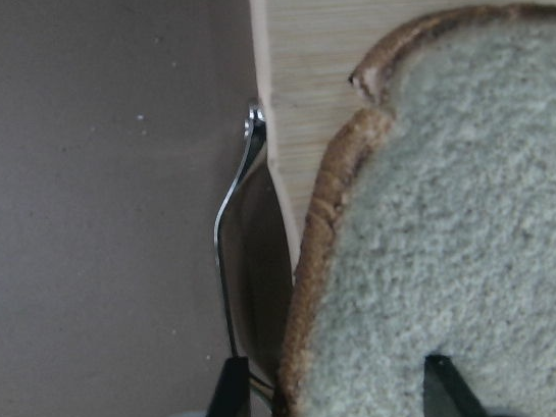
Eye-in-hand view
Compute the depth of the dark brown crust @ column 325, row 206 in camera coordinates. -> That's 12.0 centimetres.
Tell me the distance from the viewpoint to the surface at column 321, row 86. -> Close to 12.1 centimetres.
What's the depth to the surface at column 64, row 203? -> It's about 13.8 centimetres away.
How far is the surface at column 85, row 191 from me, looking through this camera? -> It's 13.8 centimetres away.
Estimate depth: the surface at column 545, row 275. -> Looks like 13.3 centimetres.
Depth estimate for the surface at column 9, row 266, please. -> Close to 14.2 centimetres.
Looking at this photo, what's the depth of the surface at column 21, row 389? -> Somewhere near 15.6 centimetres.
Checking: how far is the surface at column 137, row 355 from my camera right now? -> It's roughly 15.8 centimetres from the lens.
